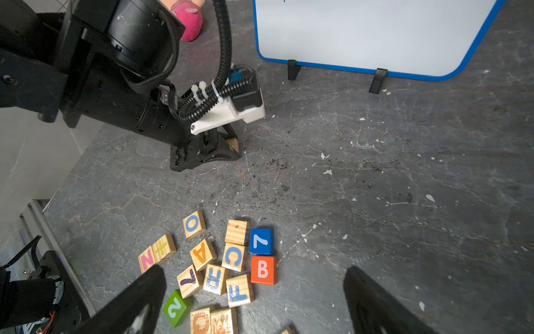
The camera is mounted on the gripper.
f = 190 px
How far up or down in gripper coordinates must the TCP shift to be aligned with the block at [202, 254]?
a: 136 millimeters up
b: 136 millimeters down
b
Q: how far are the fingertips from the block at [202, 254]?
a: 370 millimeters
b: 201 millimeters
b
